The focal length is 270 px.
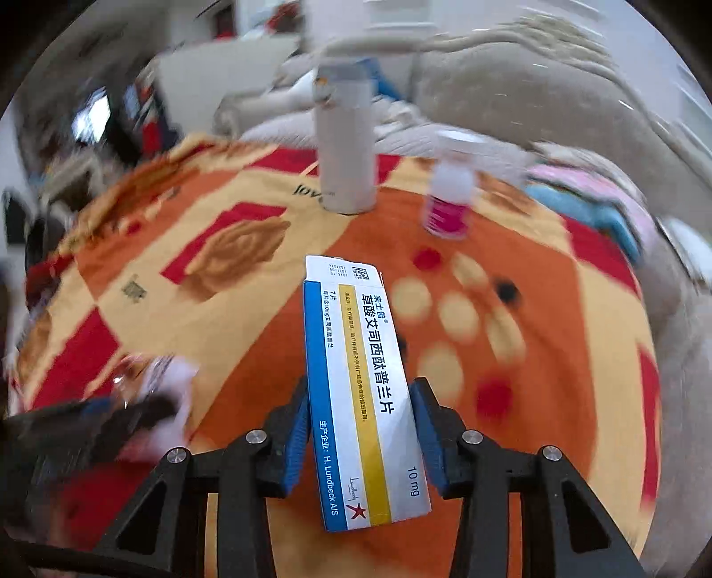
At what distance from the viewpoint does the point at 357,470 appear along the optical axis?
91 mm

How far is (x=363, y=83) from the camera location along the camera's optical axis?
0.19 meters

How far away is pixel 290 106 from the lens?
4.493 ft

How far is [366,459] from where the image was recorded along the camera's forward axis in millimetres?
94

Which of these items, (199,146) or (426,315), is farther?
(199,146)

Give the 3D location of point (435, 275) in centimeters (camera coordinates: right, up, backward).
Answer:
(6.8, 3.5, -23.0)

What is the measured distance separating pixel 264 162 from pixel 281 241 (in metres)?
0.29

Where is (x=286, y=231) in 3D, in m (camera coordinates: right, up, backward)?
(-0.077, 0.091, -0.280)

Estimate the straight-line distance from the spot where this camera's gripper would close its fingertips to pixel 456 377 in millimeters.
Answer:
75

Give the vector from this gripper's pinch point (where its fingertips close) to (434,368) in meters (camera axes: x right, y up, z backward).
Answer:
(0.050, 0.002, -0.045)

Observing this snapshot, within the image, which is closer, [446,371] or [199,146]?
[446,371]

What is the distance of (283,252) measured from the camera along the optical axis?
0.26m

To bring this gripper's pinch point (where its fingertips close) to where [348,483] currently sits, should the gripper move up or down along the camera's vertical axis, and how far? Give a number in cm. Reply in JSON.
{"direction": "down", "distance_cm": 2.5}

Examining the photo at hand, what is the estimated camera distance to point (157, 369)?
0.14 m

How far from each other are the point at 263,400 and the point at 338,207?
22.3 cm

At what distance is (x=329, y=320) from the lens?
5.20 inches

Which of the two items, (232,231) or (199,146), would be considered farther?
(199,146)

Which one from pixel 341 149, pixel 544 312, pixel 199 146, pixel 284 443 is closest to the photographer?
pixel 284 443

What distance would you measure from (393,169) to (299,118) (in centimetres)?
117.1

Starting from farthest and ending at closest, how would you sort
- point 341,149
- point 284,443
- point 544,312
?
point 341,149
point 544,312
point 284,443

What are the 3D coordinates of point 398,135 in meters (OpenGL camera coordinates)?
(0.166, 0.724, -0.926)

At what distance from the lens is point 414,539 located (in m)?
0.11

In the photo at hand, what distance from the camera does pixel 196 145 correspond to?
507 mm

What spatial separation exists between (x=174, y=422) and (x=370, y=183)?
0.29 metres

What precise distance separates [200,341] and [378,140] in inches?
42.76

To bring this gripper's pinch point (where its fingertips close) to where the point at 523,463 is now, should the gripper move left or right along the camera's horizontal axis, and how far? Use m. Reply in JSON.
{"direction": "right", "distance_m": 0.051}

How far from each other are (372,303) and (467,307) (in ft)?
0.34
